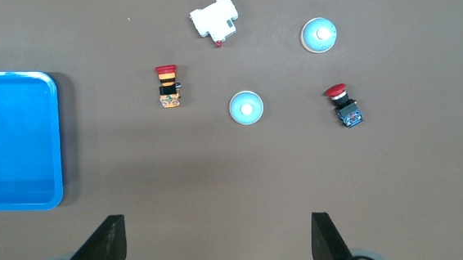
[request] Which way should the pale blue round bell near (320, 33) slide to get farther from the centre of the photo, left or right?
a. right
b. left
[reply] a
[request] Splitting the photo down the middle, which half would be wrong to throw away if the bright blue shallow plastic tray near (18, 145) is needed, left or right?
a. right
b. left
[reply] b
